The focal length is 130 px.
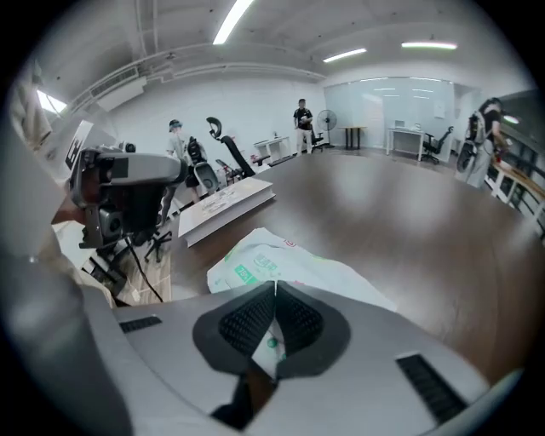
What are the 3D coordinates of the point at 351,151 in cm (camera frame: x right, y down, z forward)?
(234.5, -212.3, 341.1)

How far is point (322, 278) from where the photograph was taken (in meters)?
0.112

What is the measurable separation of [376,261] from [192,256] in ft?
1.112

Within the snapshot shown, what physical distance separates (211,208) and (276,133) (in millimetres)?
4013

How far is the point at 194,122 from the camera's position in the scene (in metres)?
2.217

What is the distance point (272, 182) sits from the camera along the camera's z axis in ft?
1.539

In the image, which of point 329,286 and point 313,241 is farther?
point 313,241

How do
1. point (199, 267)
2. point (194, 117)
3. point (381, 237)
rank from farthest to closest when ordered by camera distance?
point (194, 117)
point (199, 267)
point (381, 237)

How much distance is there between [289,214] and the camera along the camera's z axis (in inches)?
11.17

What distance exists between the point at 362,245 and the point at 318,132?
5.283 metres

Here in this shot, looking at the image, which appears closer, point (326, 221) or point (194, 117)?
point (326, 221)

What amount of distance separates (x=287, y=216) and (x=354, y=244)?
0.480 feet

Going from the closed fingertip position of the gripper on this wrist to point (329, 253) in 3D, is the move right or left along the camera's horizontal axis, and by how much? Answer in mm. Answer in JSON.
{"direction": "right", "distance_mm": 86}

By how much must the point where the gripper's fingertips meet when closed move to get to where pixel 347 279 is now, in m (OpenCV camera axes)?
(0.074, 0.005, 0.000)

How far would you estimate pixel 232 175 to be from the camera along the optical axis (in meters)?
2.413

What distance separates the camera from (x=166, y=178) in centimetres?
10.0

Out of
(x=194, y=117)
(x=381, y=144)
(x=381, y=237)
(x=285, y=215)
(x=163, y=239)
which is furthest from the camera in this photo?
(x=381, y=144)

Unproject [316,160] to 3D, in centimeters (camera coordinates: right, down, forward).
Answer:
(19.3, -28.1, 57.1)

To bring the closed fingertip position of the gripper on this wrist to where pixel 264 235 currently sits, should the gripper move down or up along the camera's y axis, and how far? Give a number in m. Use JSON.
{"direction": "up", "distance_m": 0.030}

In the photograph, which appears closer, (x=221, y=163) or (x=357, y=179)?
(x=357, y=179)

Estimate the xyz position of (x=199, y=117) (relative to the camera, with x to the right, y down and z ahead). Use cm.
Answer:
(-175.2, -234.0, 222.9)

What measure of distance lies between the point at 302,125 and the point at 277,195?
3.578 metres

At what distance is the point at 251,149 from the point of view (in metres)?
3.229

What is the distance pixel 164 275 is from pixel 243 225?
5.934 ft

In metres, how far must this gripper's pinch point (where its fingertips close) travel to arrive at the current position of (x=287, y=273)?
0.023

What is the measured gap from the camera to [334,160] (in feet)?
1.700

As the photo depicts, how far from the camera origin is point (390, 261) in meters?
0.138
